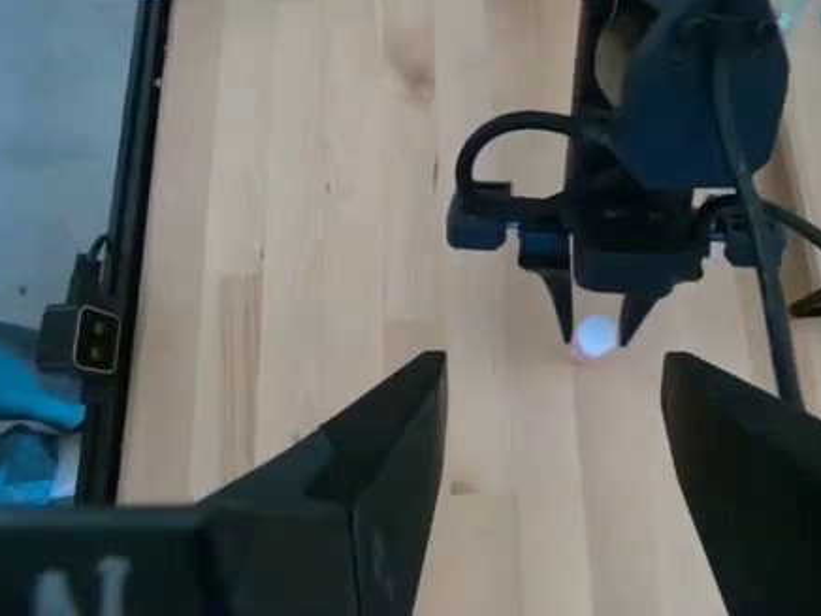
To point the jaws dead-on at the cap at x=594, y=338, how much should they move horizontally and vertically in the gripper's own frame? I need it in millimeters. 57 right and 132 down
